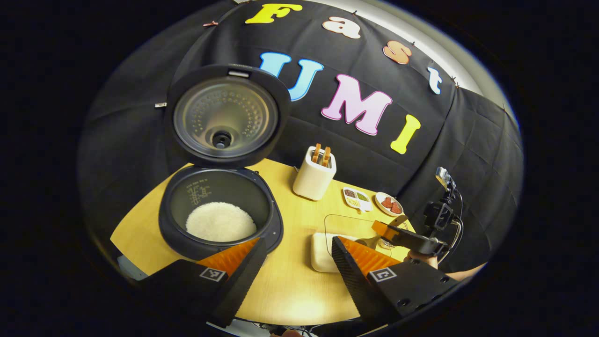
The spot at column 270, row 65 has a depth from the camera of 56.5 centimeters.
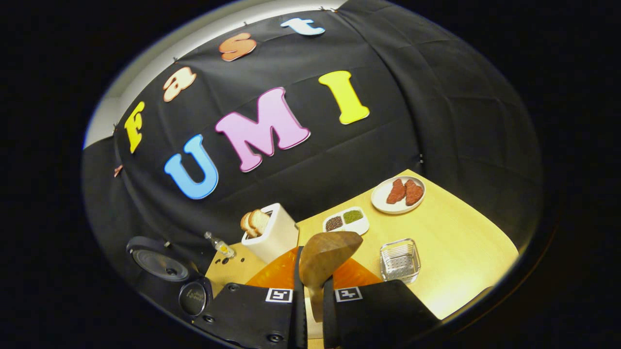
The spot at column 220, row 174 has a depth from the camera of 65.3 centimeters.
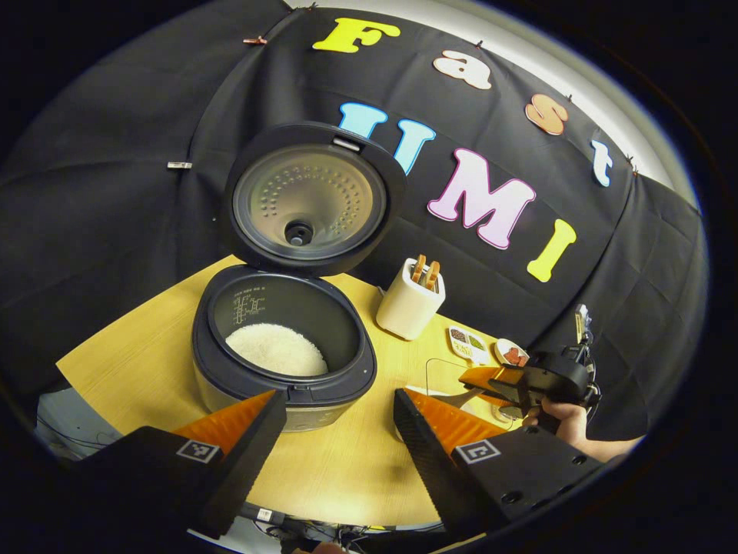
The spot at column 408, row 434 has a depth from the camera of 10.6 centimeters.
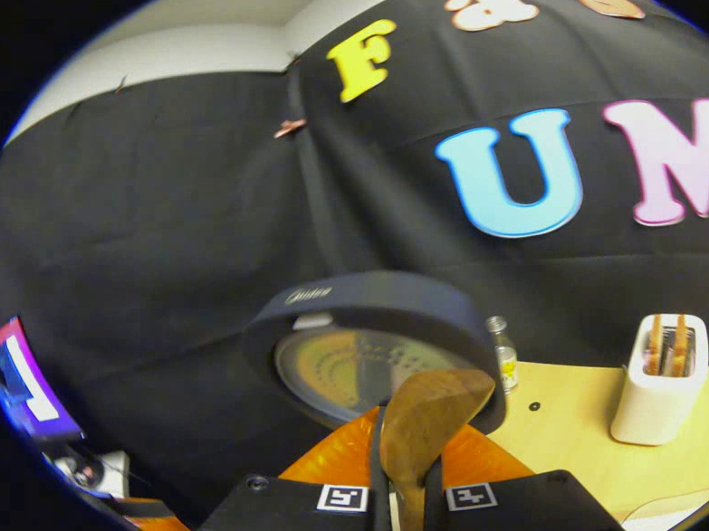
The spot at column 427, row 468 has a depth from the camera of 7.3 centimeters.
